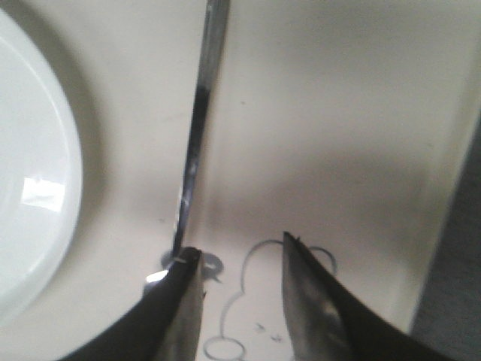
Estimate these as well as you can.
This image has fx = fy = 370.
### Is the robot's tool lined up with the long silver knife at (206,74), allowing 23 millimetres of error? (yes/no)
no

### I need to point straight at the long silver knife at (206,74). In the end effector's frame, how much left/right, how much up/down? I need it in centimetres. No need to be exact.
It's 2 centimetres to the left and 5 centimetres up in the gripper's frame.

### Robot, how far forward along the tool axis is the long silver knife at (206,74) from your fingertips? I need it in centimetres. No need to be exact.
Something like 8 centimetres.

